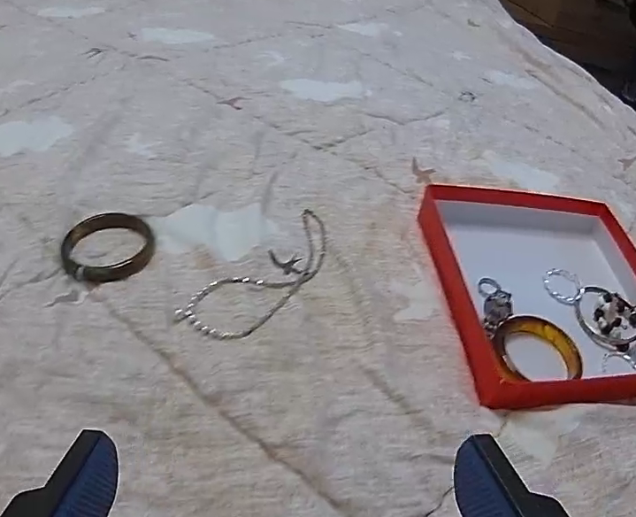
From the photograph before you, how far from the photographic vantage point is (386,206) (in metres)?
0.489

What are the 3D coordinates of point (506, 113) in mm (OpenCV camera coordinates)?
(267, -206, 723)

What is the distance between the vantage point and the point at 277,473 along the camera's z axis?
0.964 ft

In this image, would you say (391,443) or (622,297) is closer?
(391,443)

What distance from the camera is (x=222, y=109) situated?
595mm

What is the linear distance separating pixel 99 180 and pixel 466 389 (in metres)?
0.354

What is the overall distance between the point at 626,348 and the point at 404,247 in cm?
21.4

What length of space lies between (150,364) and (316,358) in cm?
10.8

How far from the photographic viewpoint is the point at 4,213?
0.411m

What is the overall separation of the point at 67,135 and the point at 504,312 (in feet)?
1.476

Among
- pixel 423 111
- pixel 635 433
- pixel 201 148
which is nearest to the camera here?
pixel 635 433

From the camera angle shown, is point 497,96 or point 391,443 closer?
point 391,443

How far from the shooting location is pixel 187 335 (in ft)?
1.153

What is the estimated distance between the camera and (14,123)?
0.525 meters

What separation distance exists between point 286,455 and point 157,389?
0.090 m

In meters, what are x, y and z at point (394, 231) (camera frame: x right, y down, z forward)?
(0.066, -0.023, 0.463)

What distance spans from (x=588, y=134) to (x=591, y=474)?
568 mm

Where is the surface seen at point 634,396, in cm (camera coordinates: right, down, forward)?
(24.7, 10.1, 36.1)

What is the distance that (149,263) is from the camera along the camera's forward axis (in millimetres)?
393

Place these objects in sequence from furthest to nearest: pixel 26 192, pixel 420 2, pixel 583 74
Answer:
pixel 420 2, pixel 583 74, pixel 26 192

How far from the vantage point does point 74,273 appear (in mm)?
372

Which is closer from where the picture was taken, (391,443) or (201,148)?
(391,443)

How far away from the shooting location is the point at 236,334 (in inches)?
14.04
